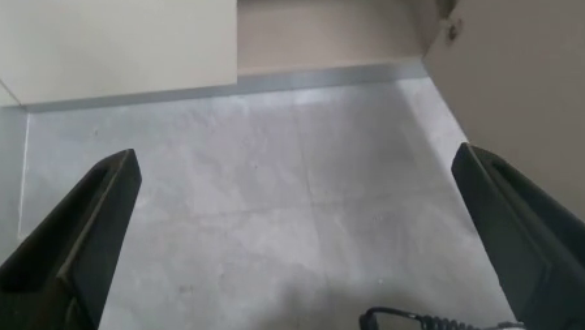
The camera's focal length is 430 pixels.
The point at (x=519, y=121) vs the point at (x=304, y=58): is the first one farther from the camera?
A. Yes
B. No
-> B
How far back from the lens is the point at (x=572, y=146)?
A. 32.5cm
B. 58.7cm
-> B
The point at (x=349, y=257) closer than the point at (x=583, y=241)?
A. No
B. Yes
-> A
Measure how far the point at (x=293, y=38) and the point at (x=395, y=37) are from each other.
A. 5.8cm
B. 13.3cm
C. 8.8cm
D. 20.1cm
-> D
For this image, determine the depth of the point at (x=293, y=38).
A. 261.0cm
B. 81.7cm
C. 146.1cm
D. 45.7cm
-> B
